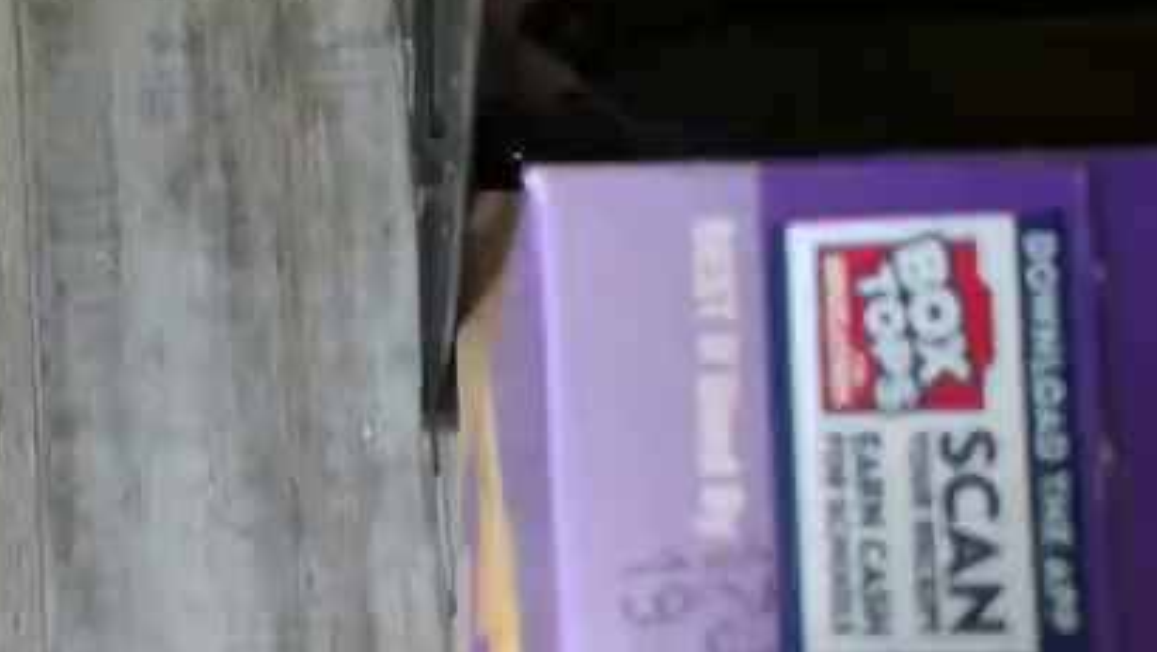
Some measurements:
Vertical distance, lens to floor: 0.370 m
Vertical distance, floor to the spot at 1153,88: 0.132 m
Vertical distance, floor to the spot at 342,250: 0.000 m
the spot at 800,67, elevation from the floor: 0.132 m
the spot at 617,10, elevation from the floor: 0.137 m
